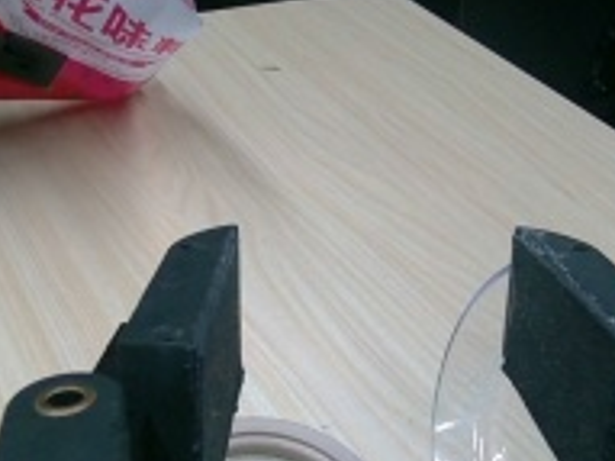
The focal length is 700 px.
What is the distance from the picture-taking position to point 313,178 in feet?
1.50

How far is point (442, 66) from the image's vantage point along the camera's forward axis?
2.012 feet

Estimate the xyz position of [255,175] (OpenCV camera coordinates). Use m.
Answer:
(-0.033, -0.035, 0.453)

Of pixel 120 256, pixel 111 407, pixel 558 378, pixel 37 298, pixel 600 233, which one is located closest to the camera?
pixel 111 407

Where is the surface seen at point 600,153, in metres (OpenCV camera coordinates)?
(0.225, -0.059, 0.536)

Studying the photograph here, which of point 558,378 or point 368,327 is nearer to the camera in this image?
point 558,378

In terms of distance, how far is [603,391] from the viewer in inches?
2.94

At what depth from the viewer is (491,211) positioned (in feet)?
1.50

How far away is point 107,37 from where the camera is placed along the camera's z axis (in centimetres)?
38.1

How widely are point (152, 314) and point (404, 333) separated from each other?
0.982 ft

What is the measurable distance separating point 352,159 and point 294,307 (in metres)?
0.15

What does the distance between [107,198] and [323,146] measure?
154 millimetres

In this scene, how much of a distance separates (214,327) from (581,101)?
1.82 meters

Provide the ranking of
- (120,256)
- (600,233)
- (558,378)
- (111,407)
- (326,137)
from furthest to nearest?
(326,137)
(600,233)
(120,256)
(558,378)
(111,407)

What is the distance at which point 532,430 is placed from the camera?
1.080 feet

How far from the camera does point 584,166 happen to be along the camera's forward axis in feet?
1.70

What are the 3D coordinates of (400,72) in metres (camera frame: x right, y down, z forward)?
(0.079, -0.133, 0.591)

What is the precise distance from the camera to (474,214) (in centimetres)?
45.3

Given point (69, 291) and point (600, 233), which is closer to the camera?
point (69, 291)

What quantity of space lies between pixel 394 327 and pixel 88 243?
0.564 ft

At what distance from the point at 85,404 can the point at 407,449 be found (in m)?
0.27

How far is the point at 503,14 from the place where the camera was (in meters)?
1.61

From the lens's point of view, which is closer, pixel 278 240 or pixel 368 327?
pixel 368 327
